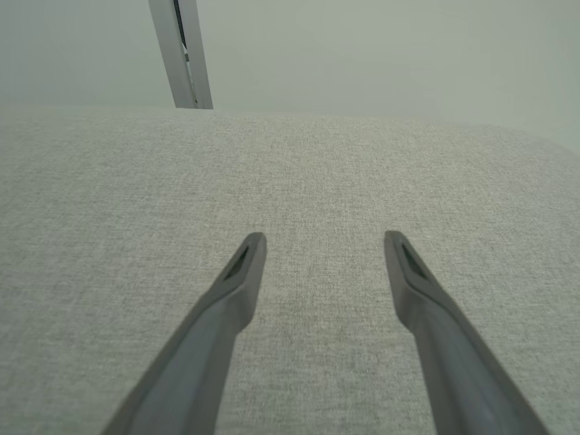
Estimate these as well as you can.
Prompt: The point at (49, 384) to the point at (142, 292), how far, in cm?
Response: 4.5

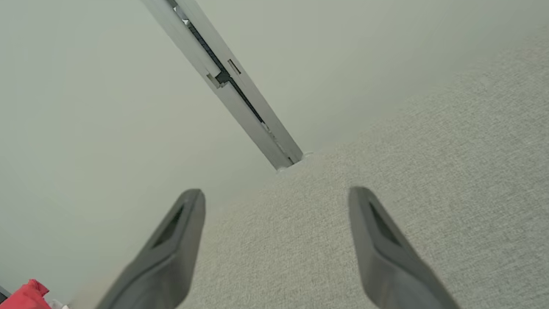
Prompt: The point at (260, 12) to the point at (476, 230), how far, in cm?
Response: 55.4

